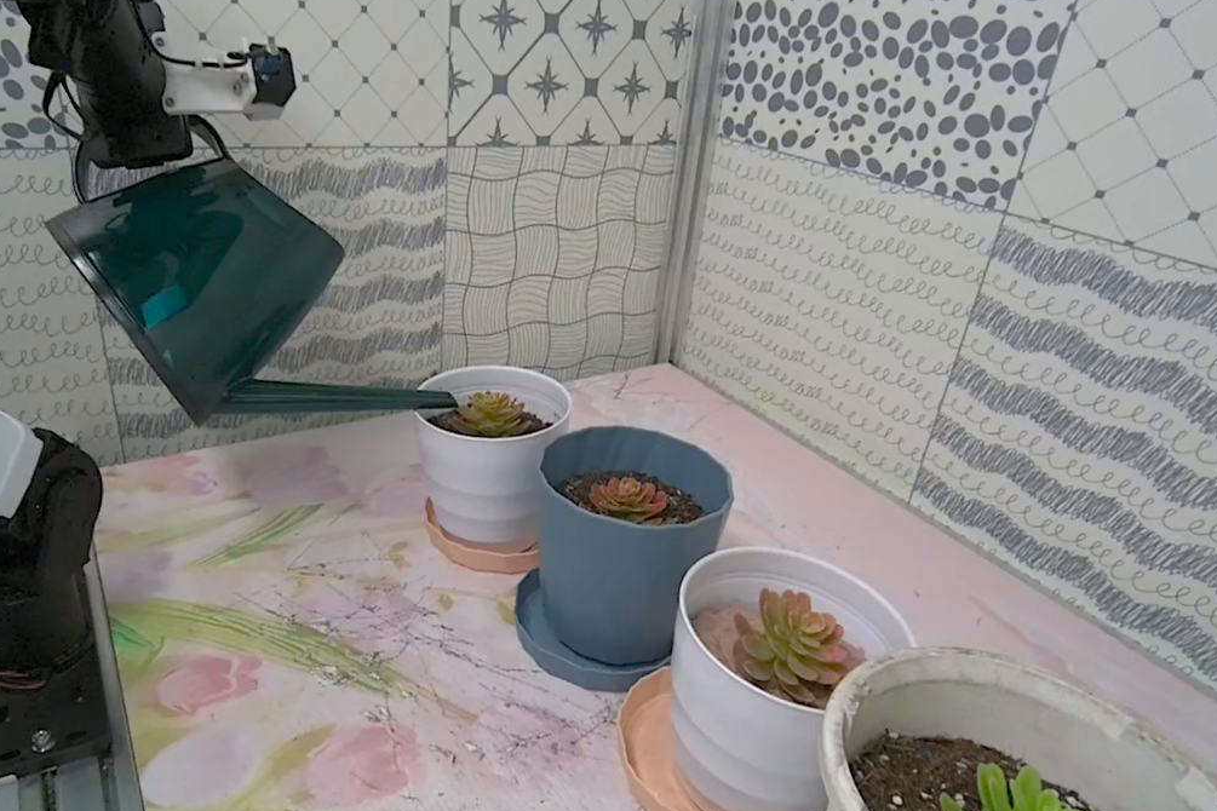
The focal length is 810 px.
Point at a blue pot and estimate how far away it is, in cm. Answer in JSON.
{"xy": [612, 569], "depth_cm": 52.9}
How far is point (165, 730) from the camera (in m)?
0.52
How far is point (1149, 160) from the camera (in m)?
0.61
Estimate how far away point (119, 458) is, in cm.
83.3
